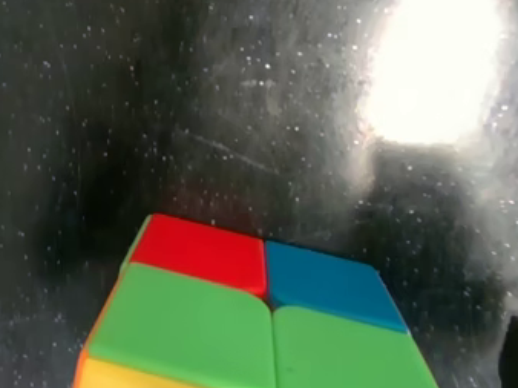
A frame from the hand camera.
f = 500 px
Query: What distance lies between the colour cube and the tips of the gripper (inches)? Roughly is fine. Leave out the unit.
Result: 1
